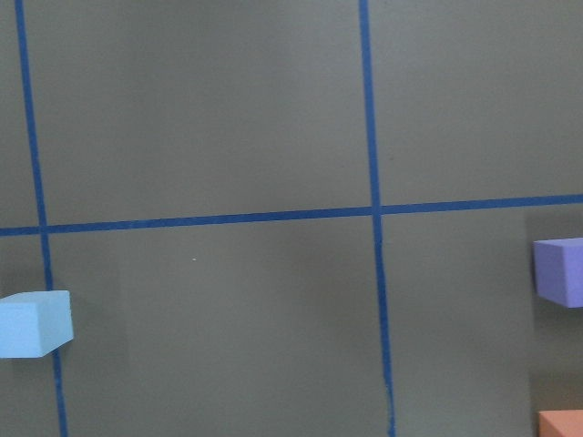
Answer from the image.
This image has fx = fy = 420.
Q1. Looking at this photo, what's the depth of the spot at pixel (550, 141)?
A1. 18.0 in

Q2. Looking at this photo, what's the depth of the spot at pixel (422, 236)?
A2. 18.6 in

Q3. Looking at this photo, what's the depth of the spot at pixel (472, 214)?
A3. 18.4 in

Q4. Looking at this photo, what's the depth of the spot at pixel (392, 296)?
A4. 18.8 in

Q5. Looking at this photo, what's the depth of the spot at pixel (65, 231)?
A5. 19.7 in

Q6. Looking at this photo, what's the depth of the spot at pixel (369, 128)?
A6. 18.5 in

